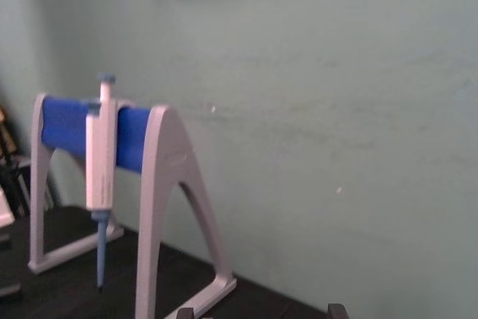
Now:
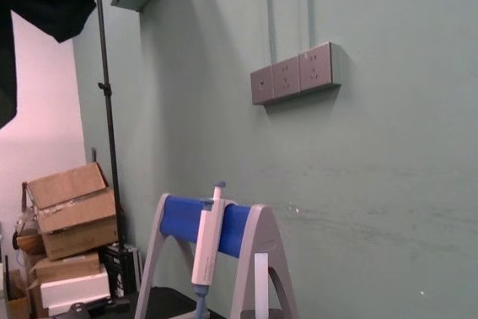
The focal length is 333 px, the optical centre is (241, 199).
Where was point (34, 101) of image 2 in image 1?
out of view
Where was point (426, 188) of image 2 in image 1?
[350, 80]
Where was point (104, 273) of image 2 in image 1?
out of view
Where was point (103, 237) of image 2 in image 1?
out of view
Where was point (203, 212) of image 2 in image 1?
[89, 118]
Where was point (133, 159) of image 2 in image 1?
[5, 48]
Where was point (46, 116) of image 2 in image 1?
out of view
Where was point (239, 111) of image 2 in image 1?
out of view
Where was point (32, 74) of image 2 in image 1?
out of view
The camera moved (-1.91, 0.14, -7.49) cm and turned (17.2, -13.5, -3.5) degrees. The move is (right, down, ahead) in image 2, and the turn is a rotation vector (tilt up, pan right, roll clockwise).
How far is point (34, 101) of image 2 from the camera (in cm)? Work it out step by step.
Same point in image 1: out of view, so can't triangulate
Depth ≈ 224.4 cm
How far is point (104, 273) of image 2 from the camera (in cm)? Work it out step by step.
Same point in image 1: out of view, so can't triangulate
Depth ≈ 167.4 cm
